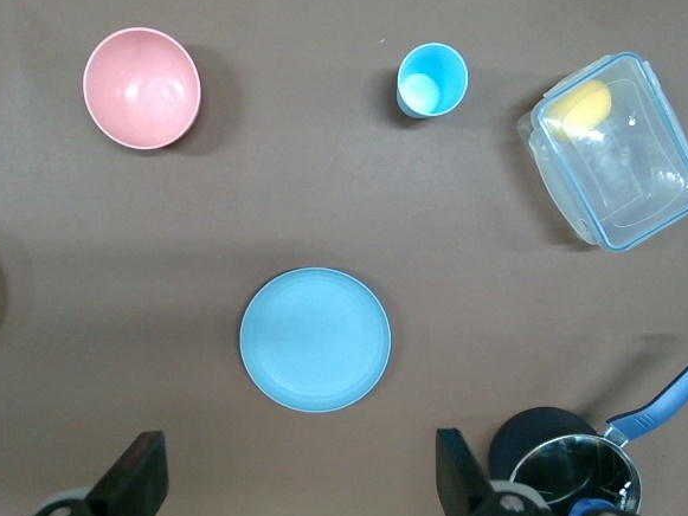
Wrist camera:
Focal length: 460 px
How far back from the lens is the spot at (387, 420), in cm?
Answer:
64.0 centimetres
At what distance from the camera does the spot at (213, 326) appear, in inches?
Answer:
24.3 inches
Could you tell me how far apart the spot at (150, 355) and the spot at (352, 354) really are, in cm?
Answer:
27.8 centimetres
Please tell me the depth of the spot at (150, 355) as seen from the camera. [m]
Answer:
0.622 metres
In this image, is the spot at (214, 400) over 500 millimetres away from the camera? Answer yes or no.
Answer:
Yes
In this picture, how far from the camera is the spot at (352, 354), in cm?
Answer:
62.2 centimetres
